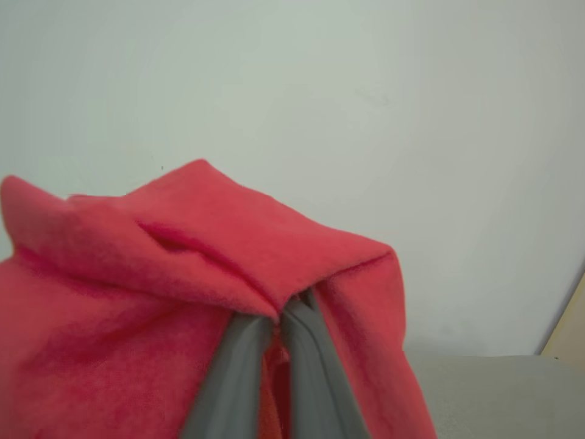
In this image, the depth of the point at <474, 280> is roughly 86.0cm.
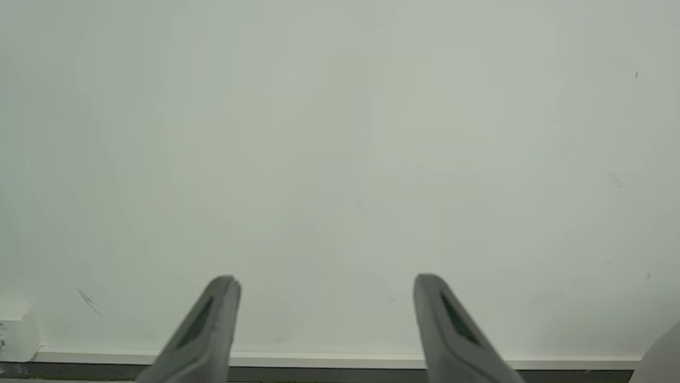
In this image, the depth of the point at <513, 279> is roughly 78.9cm.
